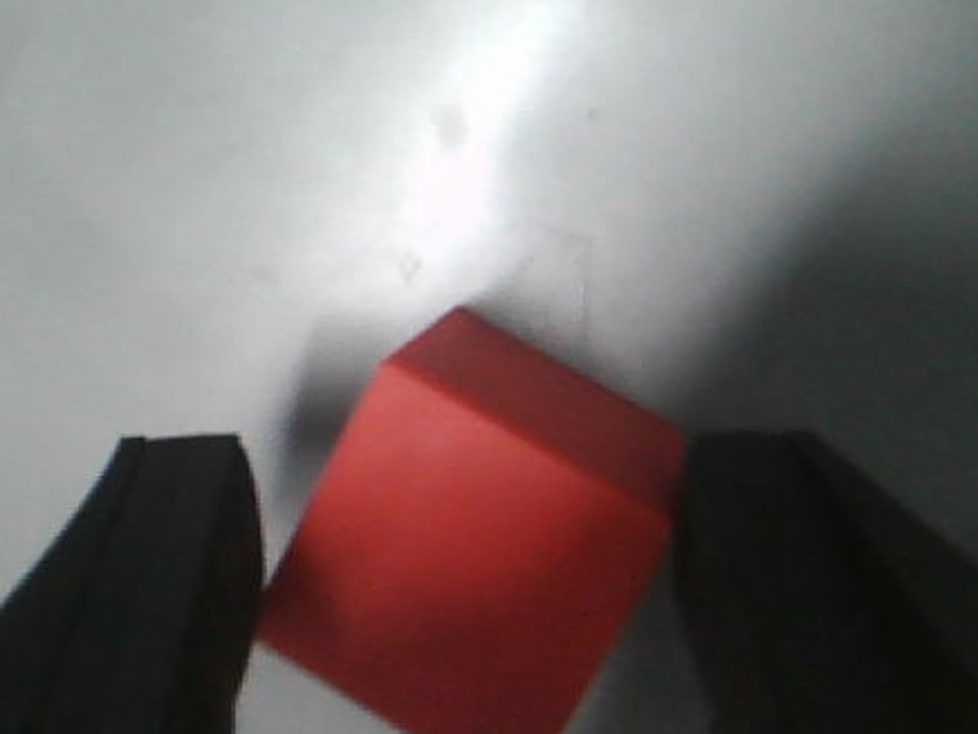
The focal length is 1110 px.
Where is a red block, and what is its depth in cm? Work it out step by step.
Location: (474, 575)
Opposite edges: (327, 459), (621, 628)
Apparent size = √((621 − 327)² + (628 − 459)²) = 339 px
True size ≈ 3.4 cm
Distance = focal length × true size / apparent size = 1110 × 3.4 / 339 = 11.1 cm
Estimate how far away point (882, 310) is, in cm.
13.9
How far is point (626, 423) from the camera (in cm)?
13.5
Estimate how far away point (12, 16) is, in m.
0.164
